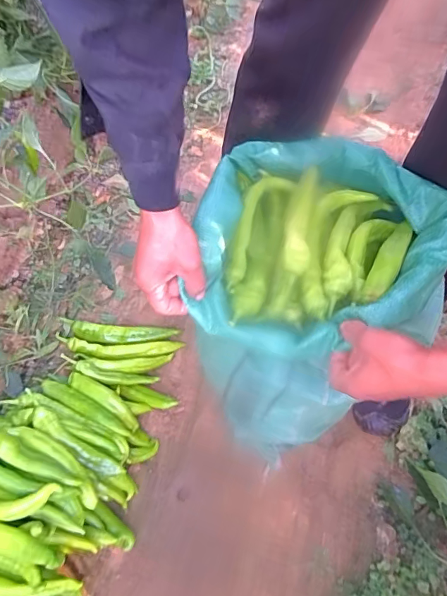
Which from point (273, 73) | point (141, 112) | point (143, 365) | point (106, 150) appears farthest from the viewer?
point (106, 150)

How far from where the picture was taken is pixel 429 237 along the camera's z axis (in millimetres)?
558

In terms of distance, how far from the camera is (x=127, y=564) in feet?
2.313

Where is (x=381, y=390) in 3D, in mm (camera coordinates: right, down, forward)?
(153, 91, 421)

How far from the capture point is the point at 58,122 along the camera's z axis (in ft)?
3.893

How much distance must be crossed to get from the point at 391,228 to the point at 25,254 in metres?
0.805

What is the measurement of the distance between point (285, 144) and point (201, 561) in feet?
2.274

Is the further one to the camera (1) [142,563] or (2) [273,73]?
(1) [142,563]

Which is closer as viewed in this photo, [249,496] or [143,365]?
[249,496]

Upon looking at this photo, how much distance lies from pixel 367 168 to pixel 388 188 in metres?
0.045

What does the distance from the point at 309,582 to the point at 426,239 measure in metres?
0.572

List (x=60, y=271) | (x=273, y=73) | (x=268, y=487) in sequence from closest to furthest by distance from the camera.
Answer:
(x=273, y=73) < (x=268, y=487) < (x=60, y=271)

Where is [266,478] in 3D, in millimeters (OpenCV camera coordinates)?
(80, 340, 790)

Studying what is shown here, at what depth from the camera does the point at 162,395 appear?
85.6 centimetres

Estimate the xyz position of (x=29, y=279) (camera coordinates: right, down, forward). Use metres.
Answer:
(-0.453, -0.041, 0.988)

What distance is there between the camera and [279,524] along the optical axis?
748 mm

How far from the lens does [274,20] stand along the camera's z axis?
1.960ft

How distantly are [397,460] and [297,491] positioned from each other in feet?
0.627

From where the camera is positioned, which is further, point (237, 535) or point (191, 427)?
point (191, 427)

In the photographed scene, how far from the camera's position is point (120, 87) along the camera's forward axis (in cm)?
40.6

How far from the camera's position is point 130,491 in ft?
2.389

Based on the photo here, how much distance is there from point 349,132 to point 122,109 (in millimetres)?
1099

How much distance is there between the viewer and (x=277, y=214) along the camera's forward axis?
0.636 meters
